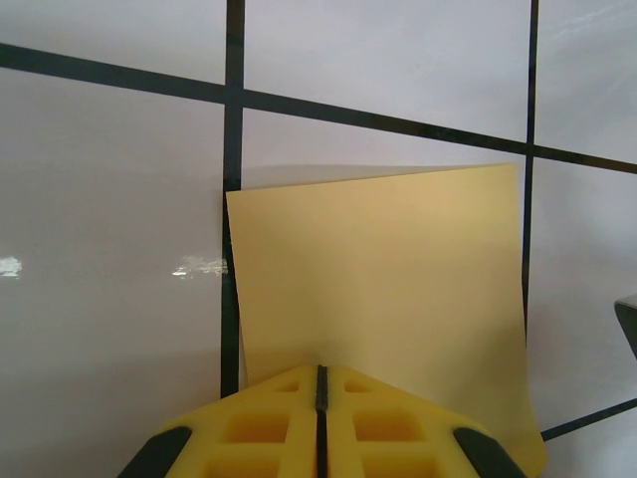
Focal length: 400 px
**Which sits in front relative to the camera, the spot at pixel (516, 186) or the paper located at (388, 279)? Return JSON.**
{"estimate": "paper located at (388, 279)"}

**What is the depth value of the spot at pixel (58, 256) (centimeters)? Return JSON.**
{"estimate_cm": 7.0}

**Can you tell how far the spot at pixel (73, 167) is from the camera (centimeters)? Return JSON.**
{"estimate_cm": 7.1}

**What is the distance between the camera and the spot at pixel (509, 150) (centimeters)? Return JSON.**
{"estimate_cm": 12.5}

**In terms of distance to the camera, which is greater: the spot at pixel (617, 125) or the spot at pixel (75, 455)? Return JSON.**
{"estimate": "spot at pixel (617, 125)"}

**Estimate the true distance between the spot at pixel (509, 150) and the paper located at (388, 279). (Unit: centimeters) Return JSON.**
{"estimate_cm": 6.1}

